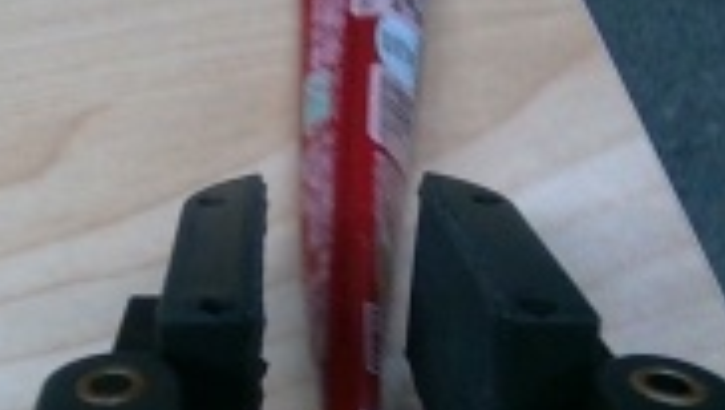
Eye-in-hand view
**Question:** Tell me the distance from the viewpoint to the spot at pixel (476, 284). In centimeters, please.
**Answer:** Its depth is about 8.2 cm.

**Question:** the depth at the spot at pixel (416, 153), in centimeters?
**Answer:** Somewhere near 13.8 cm.

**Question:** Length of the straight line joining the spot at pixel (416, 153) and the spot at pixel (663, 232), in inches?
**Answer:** Just about 1.5 in.

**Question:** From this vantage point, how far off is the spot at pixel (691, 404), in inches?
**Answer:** 2.8 in, roughly.

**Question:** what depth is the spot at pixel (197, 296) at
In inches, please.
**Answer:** The camera is 3.0 in from the spot at pixel (197, 296).

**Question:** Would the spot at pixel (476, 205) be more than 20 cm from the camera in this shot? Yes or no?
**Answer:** no

